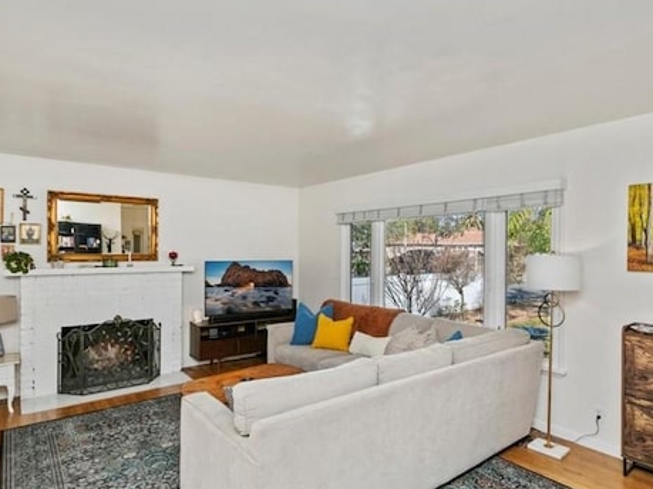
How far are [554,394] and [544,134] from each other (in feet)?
7.01

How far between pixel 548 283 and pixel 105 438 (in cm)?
358

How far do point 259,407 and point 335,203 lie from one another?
13.5 ft

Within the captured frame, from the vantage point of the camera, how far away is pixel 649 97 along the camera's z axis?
252 centimetres

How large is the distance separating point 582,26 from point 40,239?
17.0ft

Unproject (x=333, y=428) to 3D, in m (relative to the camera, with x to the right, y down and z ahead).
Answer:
(0.04, 0.87, 2.04)

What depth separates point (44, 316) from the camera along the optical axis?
15.5 ft

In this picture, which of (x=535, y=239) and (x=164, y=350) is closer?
(x=535, y=239)

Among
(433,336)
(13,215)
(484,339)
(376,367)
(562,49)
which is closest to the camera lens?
(562,49)

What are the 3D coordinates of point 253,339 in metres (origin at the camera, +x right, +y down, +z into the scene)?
(-0.92, 1.23, 5.72)

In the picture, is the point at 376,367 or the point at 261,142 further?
the point at 261,142

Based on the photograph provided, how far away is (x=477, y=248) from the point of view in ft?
13.5

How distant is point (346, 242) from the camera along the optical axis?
18.5 feet

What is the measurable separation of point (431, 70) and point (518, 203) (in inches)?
70.2

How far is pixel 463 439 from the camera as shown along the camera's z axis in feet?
8.67

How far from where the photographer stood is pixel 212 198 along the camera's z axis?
5.90m

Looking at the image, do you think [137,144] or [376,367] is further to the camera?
[137,144]

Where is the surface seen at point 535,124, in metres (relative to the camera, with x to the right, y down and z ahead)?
(1.58, -0.90, 3.13)

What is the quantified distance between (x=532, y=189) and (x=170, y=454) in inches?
137

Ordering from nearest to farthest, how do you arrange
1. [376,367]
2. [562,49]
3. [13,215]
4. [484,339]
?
[562,49]
[376,367]
[484,339]
[13,215]

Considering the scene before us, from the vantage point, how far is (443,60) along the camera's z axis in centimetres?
215

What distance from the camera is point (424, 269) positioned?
15.5ft

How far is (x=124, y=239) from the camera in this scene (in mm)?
5309
